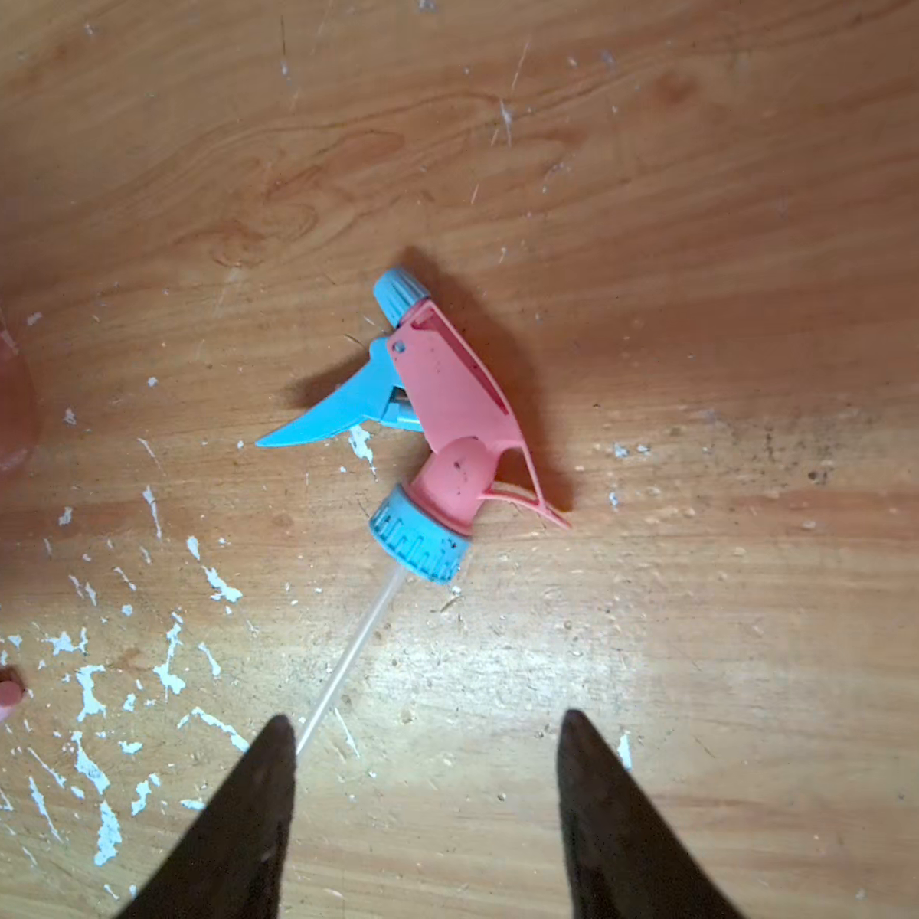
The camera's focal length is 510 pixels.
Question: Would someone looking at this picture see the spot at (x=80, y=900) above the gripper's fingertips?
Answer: No.

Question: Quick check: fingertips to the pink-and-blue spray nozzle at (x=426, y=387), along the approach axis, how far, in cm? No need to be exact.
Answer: The gripper's remaining advance to be level with the pink-and-blue spray nozzle at (x=426, y=387) is 9 cm.

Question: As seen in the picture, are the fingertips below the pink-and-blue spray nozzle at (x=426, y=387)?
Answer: Yes.

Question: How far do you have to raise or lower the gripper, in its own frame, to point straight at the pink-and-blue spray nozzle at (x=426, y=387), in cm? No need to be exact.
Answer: For the arm to point straight at the pink-and-blue spray nozzle at (x=426, y=387), its up/down shift in the end effector's frame is 3 cm up.

